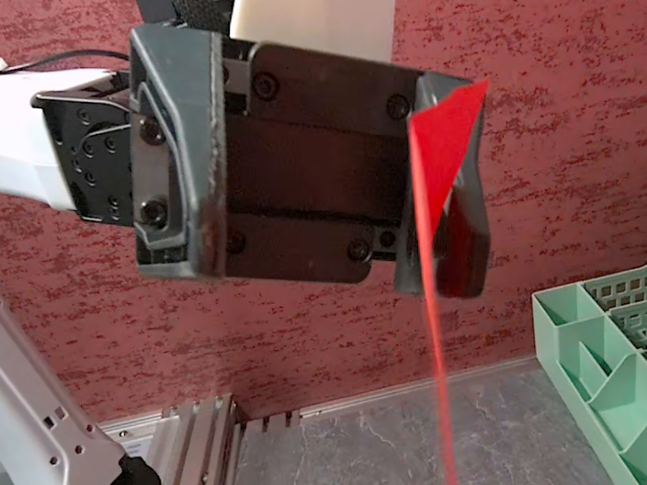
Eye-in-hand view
greater camera distance (the spot at pixel (x=348, y=270), the spot at pixel (x=598, y=8)):
spot at pixel (x=598, y=8)
greater camera distance (the spot at pixel (x=94, y=405), the spot at pixel (x=605, y=17)):
spot at pixel (x=94, y=405)
nearest pick (the spot at pixel (x=384, y=167), the spot at pixel (x=116, y=45)):
spot at pixel (x=384, y=167)
the spot at pixel (x=640, y=91) observed depth (mm):
735
the spot at pixel (x=640, y=91) distance from the spot at pixel (x=348, y=270) (mm):
677
dist the spot at pixel (x=598, y=8) to the spot at pixel (x=605, y=17) (mm):
13
